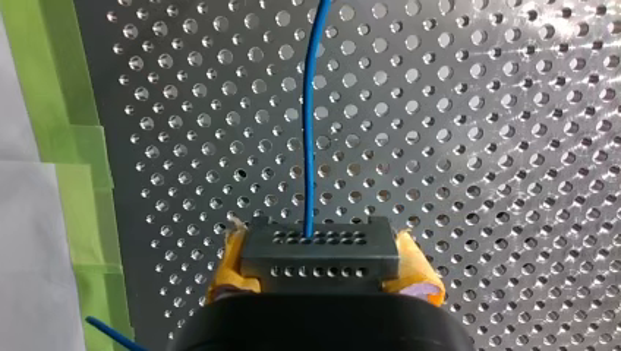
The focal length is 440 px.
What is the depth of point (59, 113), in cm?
30.7
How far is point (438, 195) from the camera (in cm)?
30.8
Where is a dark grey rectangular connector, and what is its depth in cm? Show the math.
Position in the image: (341, 261)
Edges: (242, 254), (397, 254)
Span in pixels = 397 − 242 = 155 px
Actual span ≈ 4.0 cm
Distance = focal length × actual span ÷ span in pixels = 440 × 4.0 ÷ 155 = 11.4 cm
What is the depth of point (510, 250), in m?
0.31
